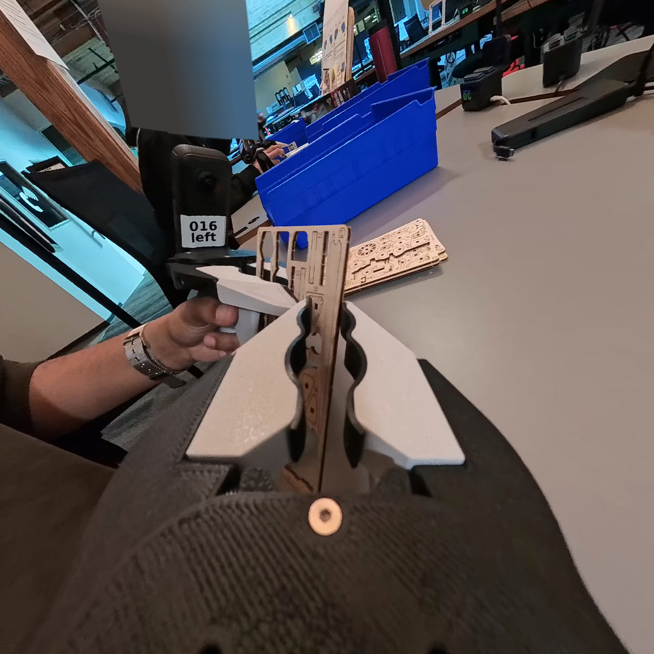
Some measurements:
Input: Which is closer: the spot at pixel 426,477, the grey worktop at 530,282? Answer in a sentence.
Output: When the spot at pixel 426,477 and the grey worktop at 530,282 are compared by distance to the camera, the closer is the spot at pixel 426,477.
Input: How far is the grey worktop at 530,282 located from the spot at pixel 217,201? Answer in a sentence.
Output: Going straight from the grey worktop at 530,282 to the spot at pixel 217,201 covers 267 mm.
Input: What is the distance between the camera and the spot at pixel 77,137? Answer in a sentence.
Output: The spot at pixel 77,137 has a depth from the camera of 1312 mm.
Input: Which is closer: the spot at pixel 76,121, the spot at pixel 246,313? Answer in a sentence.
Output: In the depth comparison of the spot at pixel 76,121 and the spot at pixel 246,313, the closer one is the spot at pixel 246,313.
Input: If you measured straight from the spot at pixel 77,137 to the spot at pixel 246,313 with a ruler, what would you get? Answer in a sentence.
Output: In the real scene, the spot at pixel 77,137 and the spot at pixel 246,313 are separated by 1832 mm, point to point.
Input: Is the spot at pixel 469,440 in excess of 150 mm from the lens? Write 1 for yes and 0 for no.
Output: 0
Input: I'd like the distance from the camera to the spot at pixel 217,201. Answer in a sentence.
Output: As far as I can tell, the spot at pixel 217,201 is 241 mm from the camera.
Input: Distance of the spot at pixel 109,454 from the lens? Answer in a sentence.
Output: From the viewpoint of this photo, the spot at pixel 109,454 is 353 mm away.
